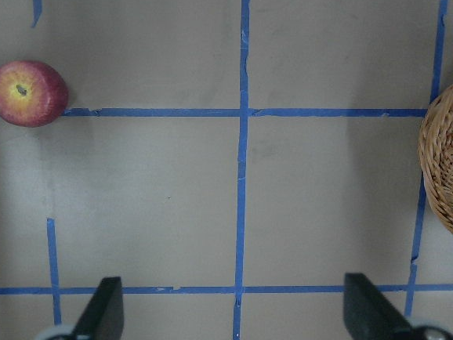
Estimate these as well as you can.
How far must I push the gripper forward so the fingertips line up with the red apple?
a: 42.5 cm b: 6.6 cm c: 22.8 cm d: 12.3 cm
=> c
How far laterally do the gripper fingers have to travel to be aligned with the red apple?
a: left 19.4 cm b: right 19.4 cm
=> a
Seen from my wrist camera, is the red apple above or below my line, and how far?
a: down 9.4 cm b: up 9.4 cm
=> b
